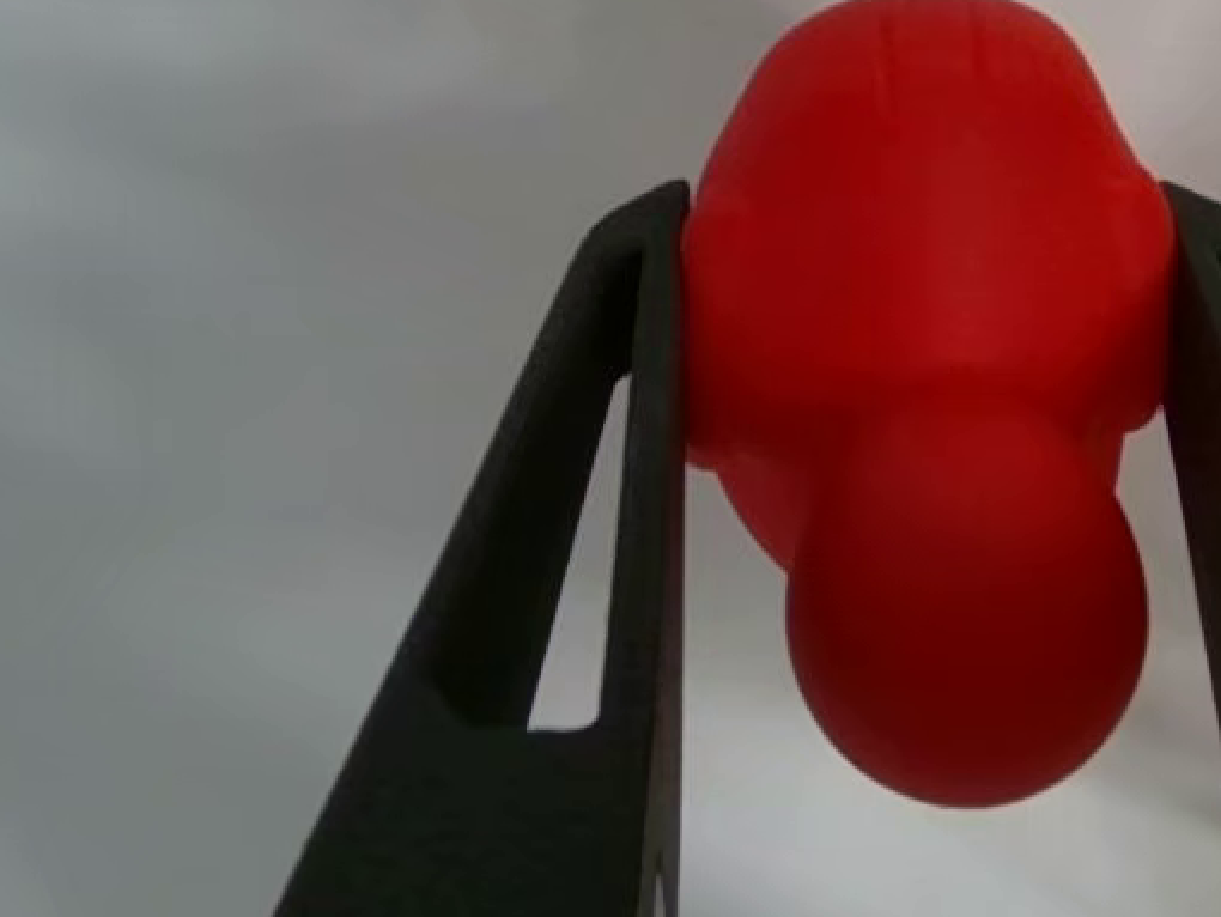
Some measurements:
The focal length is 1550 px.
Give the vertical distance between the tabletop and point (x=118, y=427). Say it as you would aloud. Zero centimetres
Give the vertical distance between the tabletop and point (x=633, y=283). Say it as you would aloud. Five centimetres
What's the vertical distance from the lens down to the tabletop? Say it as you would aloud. Fifteen centimetres
